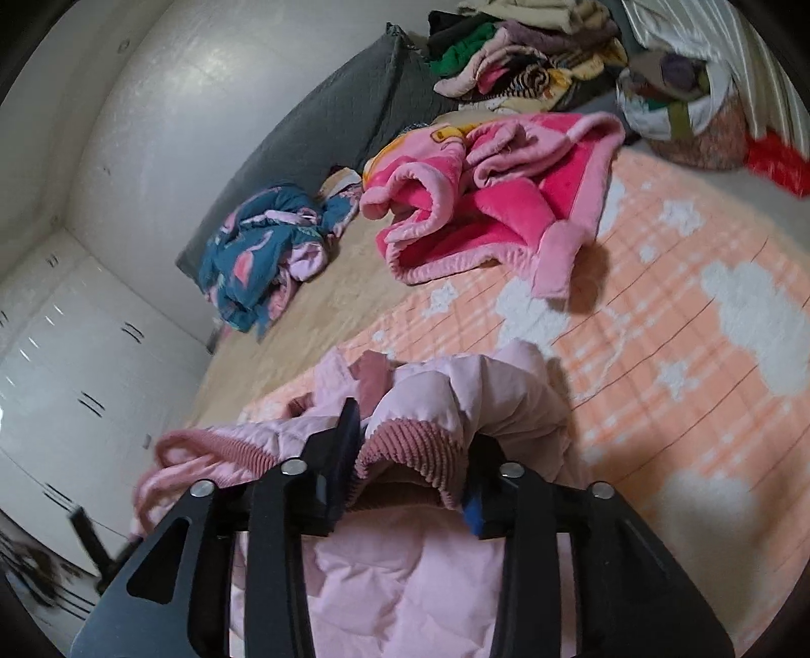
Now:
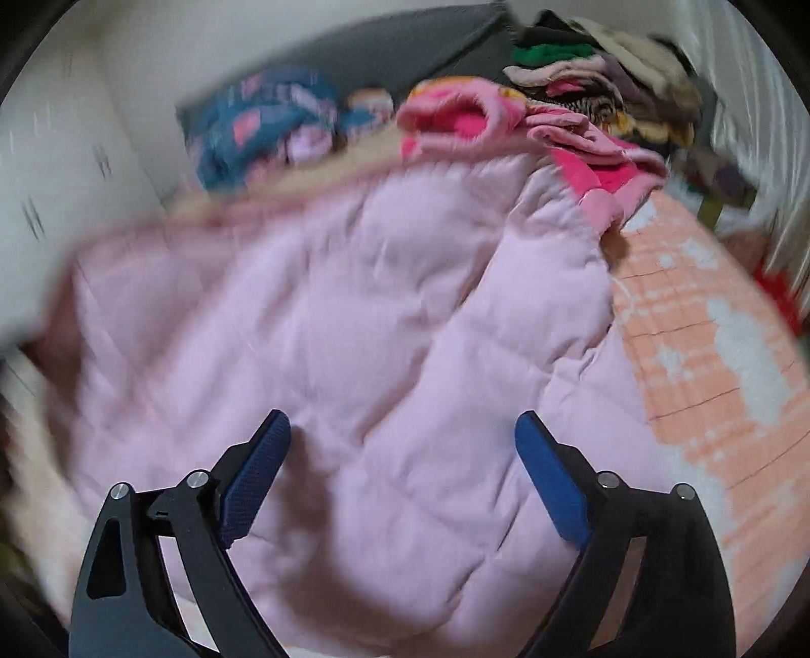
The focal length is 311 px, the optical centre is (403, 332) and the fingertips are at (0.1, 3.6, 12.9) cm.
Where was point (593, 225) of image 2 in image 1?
[553, 290]
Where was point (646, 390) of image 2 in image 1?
[650, 426]
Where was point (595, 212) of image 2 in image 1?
[552, 268]
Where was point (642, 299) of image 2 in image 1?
[632, 317]
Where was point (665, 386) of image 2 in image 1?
[671, 409]
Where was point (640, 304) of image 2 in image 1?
[631, 324]
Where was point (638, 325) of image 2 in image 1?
[633, 352]
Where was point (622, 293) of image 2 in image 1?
[612, 321]
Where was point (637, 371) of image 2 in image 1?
[638, 409]
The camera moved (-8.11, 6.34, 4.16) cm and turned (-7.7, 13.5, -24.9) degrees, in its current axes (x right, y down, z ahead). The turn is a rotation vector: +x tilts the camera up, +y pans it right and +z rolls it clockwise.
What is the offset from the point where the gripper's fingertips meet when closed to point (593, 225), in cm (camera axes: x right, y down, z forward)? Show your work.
Match in image 1: (553, 290)
Lens distortion: too large to triangulate
Estimated depth ~ 23.6 cm
Right of the camera ~ 17.6 cm
Down from the camera ~ -9.8 cm
From the fingertips = (right, down, depth) - fingertips = (17.6, -9.8, 23.6) - (0.1, 3.6, 12.9) = (17.5, -13.4, 10.7) cm
Between the fingers? no
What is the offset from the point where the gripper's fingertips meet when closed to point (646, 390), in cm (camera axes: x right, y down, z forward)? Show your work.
Match in image 1: (650, 426)
Lens distortion: too large to triangulate
Estimated depth ~ 17.6 cm
Right of the camera ~ 18.1 cm
Down from the camera ~ 4.4 cm
From the fingertips = (right, down, depth) - fingertips = (18.1, 4.4, 17.6) - (0.1, 3.6, 12.9) = (18.0, 0.8, 4.7) cm
Between the fingers? no
